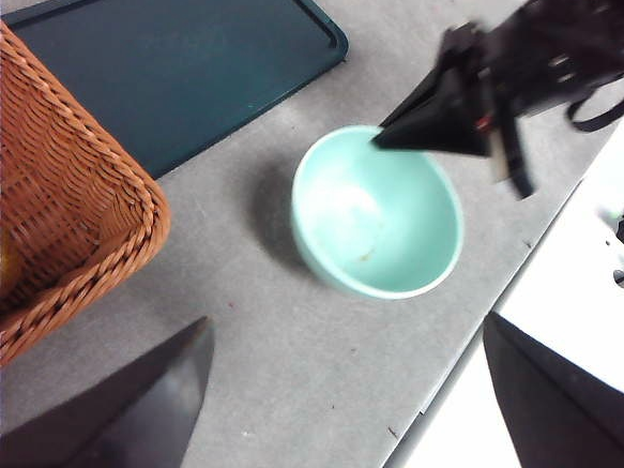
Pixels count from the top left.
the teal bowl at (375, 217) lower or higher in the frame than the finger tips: higher
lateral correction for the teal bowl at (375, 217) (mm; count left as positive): -19
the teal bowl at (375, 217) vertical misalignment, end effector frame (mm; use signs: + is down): 71
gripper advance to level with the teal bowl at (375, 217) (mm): 262
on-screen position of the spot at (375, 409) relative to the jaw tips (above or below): below
